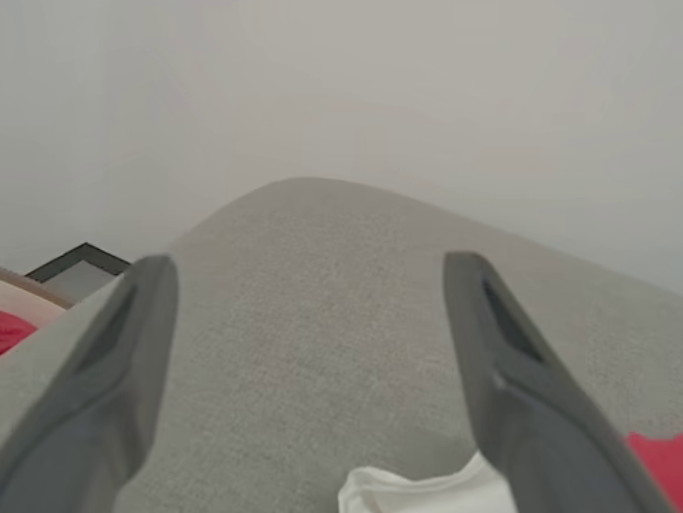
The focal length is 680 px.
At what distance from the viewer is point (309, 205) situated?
474 mm

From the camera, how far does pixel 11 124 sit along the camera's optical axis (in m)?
0.74

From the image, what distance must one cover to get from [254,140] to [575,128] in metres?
0.34

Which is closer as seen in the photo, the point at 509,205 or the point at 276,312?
the point at 276,312

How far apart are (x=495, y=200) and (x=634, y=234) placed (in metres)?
0.13

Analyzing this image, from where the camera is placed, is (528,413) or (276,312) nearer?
(528,413)

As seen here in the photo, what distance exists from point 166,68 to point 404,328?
1.725 feet

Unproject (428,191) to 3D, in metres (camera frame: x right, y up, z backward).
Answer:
(0.090, 0.068, -0.714)

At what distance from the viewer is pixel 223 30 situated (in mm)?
714

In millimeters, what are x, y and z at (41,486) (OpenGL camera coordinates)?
(-29, -22, -67)

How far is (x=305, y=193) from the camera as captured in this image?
1.598ft

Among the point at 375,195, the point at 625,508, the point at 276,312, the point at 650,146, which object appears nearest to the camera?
the point at 625,508

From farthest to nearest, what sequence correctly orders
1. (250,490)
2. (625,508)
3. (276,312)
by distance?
(276,312), (250,490), (625,508)

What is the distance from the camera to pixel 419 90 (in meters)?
0.67

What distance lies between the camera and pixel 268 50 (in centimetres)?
70.6

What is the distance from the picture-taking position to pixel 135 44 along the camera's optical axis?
765 millimetres

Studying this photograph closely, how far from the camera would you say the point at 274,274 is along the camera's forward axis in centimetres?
39.9

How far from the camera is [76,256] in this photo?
3.046 ft

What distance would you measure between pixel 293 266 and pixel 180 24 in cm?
44.3

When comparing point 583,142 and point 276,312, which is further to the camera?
point 583,142

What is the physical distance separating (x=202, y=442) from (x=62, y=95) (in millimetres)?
632

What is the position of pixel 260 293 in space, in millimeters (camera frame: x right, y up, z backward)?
(-45, -20, -381)
